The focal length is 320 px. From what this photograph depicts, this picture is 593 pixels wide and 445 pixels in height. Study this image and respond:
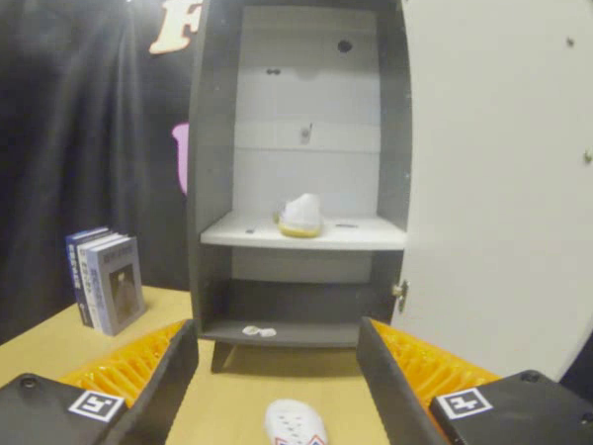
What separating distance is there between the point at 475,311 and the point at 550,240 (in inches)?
5.17

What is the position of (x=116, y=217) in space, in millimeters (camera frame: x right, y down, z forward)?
(-646, -12, 1038)

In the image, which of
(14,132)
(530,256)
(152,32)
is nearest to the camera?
(530,256)

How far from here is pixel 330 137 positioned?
0.71 metres

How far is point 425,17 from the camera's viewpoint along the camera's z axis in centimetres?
35.0

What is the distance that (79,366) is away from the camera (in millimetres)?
507

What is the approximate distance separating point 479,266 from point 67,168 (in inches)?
43.04

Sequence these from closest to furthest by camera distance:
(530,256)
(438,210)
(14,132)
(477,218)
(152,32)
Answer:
(530,256)
(477,218)
(438,210)
(14,132)
(152,32)

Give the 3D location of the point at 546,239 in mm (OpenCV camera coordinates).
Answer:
(192, 20, 195)

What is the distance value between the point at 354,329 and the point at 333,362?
0.419ft

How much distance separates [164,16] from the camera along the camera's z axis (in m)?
0.88

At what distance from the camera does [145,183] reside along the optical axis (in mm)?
1012

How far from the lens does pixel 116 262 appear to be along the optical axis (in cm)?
66.4

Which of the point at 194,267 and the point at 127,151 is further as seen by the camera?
the point at 127,151

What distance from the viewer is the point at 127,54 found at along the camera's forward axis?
91.8 cm

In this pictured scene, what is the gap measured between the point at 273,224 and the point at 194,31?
0.87 metres

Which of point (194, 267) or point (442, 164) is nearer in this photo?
point (442, 164)

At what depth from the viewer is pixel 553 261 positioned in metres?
0.18

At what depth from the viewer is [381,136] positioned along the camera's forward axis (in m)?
0.70

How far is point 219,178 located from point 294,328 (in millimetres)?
353

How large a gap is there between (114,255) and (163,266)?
15.84 inches

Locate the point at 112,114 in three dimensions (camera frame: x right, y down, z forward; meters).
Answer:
(-0.663, -0.435, 0.967)

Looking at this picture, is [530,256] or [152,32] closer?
[530,256]
